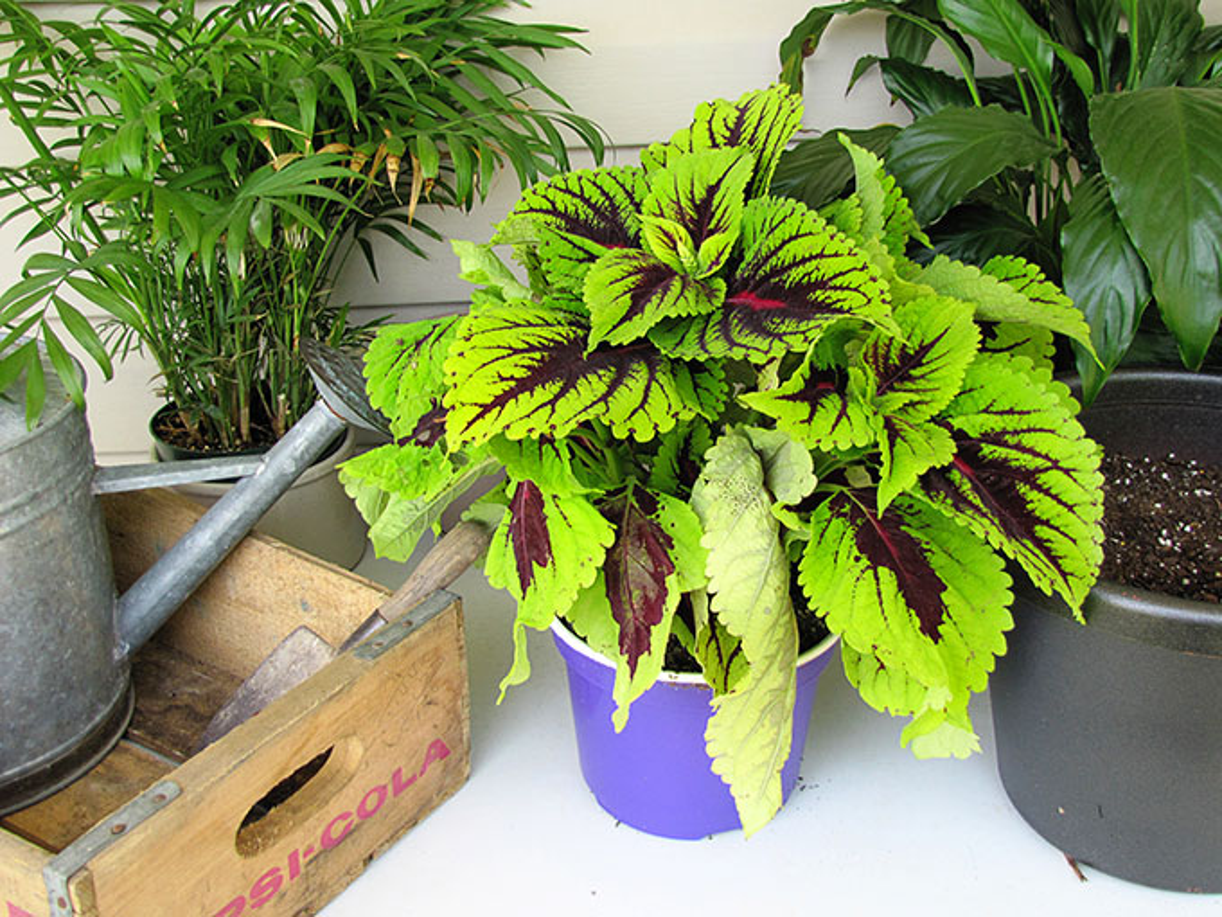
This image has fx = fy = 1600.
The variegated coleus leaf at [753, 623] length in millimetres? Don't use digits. Two hundred thirteen millimetres.
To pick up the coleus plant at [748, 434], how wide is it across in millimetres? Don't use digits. Four hundred six millimetres.
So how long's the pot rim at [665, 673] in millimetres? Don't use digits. One hundred sixty-two millimetres.
